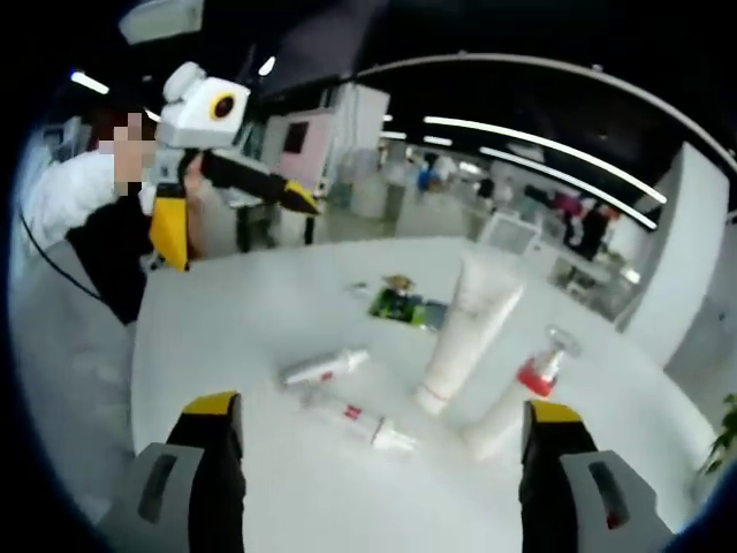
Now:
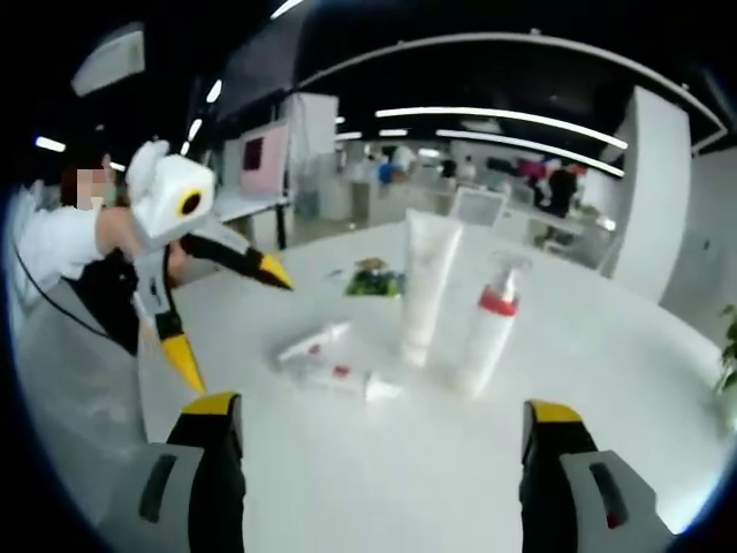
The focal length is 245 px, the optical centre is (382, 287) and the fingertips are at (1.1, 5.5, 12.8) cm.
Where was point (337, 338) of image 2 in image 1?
[353, 367]
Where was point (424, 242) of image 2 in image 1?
[474, 295]
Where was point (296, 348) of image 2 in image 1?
[307, 373]
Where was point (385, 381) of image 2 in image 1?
[398, 431]
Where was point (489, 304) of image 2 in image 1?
[528, 380]
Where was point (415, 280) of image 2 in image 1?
[455, 331]
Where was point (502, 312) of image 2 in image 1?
[538, 391]
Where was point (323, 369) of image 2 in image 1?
[334, 402]
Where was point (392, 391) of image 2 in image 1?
[404, 443]
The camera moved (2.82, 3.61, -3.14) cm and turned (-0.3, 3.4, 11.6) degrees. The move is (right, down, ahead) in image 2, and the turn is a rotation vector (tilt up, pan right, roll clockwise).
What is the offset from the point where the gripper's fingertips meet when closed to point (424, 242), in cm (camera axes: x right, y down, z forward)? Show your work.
Same point in image 1: (474, 295)
Lens distortion: too large to triangulate
Estimated depth: about 23.9 cm
Right of the camera: about 4.2 cm
Down from the camera: about -4.5 cm
Offset = (right, down, depth) - fingertips = (4.2, -4.5, 23.9) - (1.1, 5.5, 12.8) = (3.1, -10.0, 11.1) cm
Is that point where the fingertips would close? no
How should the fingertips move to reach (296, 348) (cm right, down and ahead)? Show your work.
Same point in image 1: (307, 373)
Lens distortion: too large to triangulate
Estimated depth: about 28.4 cm
Right of the camera: about -10.7 cm
Down from the camera: about 7.6 cm
Offset = (right, down, depth) - fingertips = (-10.7, 7.6, 28.4) - (1.1, 5.5, 12.8) = (-11.8, 2.1, 15.6) cm
Is that point where the fingertips would close? no
